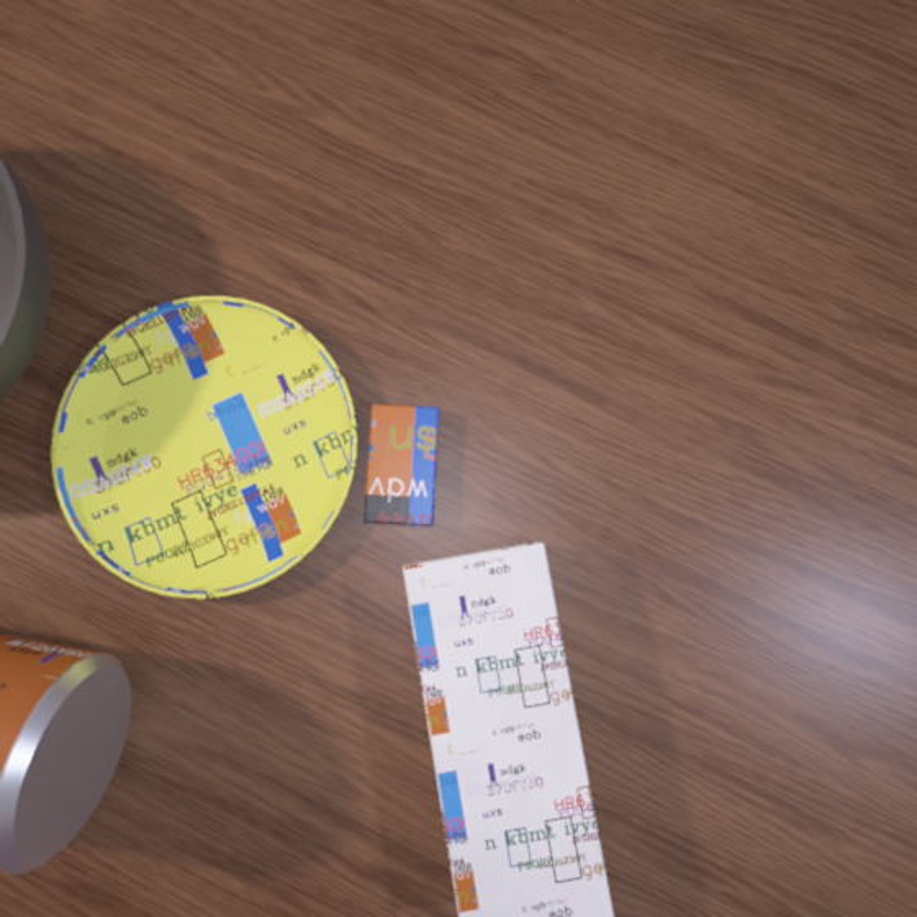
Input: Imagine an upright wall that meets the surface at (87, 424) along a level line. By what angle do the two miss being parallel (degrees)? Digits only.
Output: 69
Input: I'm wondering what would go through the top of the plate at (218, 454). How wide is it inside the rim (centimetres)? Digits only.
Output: 12.9
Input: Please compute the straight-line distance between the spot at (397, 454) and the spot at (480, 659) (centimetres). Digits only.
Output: 9.2
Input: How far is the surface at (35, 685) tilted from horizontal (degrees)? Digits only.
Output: 54
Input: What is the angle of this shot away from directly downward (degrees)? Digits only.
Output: 7
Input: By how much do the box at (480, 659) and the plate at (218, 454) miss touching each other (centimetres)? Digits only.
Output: 3.6
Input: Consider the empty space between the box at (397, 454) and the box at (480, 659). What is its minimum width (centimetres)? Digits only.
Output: 1.4
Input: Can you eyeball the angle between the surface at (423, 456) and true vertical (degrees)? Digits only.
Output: 90
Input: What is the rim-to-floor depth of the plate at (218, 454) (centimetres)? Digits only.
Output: 0.9
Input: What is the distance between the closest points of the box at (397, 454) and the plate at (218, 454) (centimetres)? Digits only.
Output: 0.6
